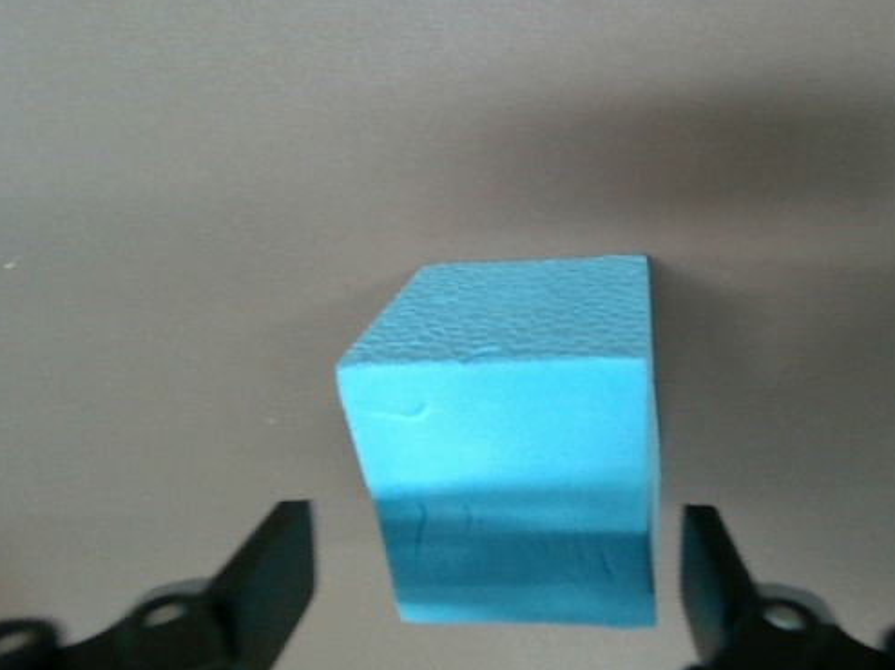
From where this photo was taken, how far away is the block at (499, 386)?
roughly 13.5 cm

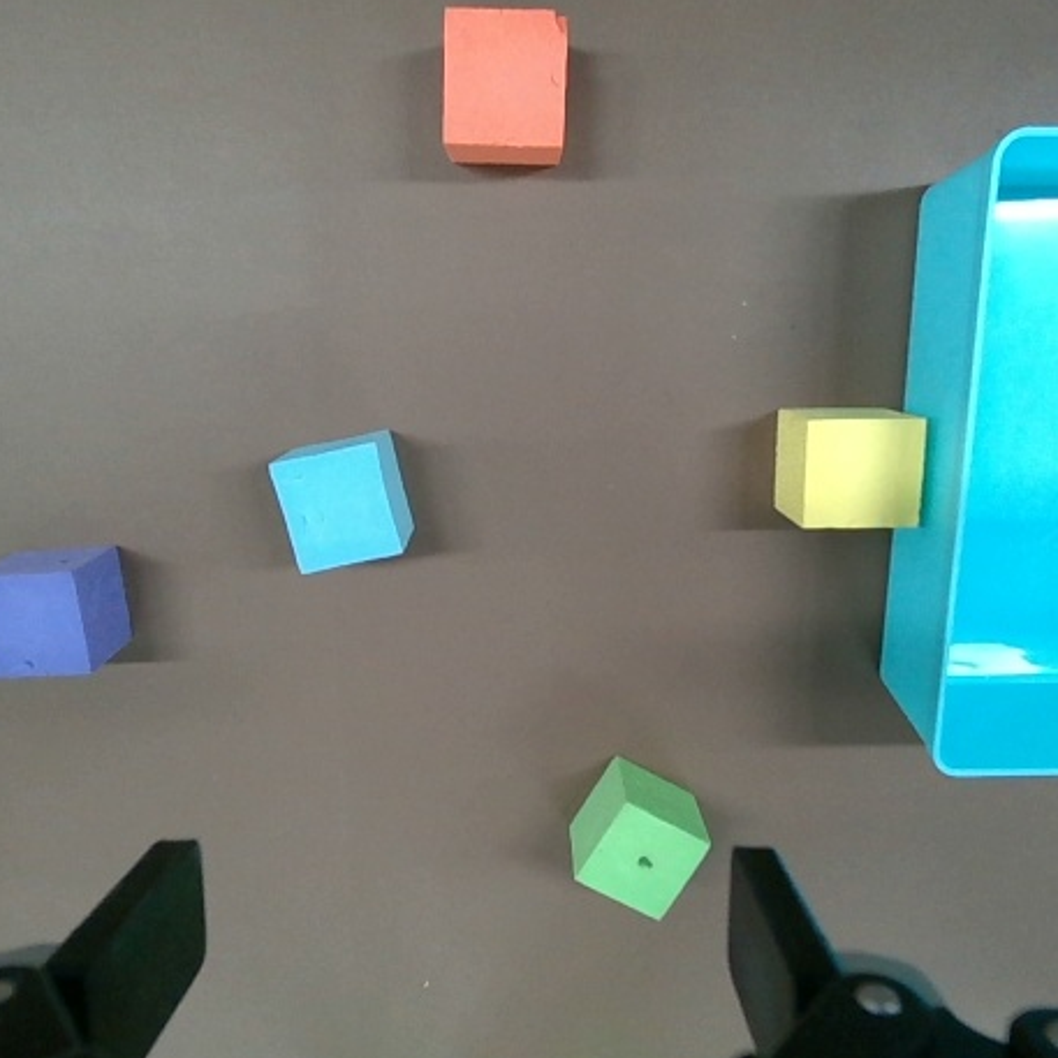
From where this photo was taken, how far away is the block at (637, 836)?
roughly 53.1 cm

